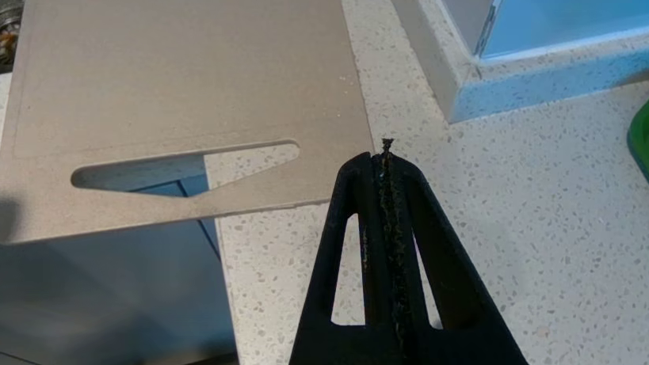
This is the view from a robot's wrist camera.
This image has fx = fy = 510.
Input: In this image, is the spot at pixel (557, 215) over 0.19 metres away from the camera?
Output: yes
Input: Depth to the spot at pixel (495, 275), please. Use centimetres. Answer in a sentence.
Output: Measured from the camera, the spot at pixel (495, 275) is 29.4 centimetres away.
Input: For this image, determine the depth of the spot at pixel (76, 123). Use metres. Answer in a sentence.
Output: The z-distance from the camera to the spot at pixel (76, 123) is 0.353 metres.
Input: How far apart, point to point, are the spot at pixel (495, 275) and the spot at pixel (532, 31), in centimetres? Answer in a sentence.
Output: The distance of the spot at pixel (495, 275) from the spot at pixel (532, 31) is about 14.9 centimetres.
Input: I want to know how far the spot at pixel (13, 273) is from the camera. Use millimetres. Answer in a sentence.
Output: Looking through the camera, the spot at pixel (13, 273) is about 455 millimetres away.
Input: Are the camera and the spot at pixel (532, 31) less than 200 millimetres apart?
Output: no
